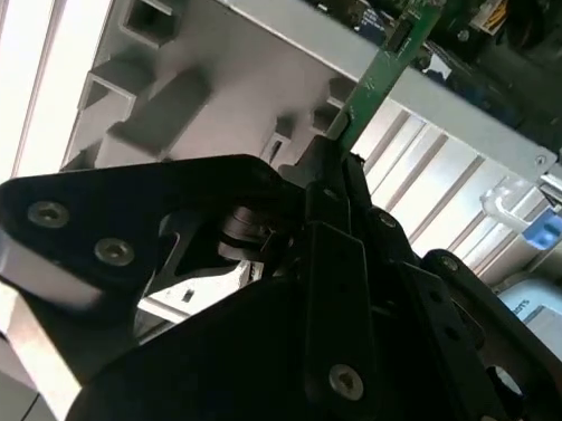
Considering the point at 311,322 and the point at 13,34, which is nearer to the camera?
the point at 311,322

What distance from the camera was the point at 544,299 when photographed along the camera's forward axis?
402 millimetres

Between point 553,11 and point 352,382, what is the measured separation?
27.1 cm

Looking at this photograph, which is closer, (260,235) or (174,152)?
(260,235)

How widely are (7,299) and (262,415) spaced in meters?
0.046

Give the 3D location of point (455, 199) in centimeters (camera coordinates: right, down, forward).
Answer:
(15.8, -1.0, 39.4)

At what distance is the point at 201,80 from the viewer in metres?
0.353

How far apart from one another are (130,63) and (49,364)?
0.325 m

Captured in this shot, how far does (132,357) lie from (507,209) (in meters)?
0.229

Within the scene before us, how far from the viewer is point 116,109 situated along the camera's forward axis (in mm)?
373

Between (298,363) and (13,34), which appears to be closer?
(298,363)

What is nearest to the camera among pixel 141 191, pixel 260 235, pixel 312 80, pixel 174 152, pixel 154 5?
pixel 141 191

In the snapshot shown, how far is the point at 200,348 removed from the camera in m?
0.070

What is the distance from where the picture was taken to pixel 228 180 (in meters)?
0.108

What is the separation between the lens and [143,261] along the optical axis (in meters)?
0.077

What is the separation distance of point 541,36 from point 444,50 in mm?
60

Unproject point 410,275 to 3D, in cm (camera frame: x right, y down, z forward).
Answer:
(2.9, 1.5, 9.9)

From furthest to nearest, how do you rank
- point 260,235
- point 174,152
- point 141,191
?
point 174,152, point 260,235, point 141,191

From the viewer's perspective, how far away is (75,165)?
39.1 centimetres

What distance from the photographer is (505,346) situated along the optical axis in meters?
0.102

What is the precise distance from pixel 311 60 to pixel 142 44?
0.430 feet

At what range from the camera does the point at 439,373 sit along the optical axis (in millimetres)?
75

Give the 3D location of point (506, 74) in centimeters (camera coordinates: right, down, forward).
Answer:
(14.0, -8.4, 26.2)
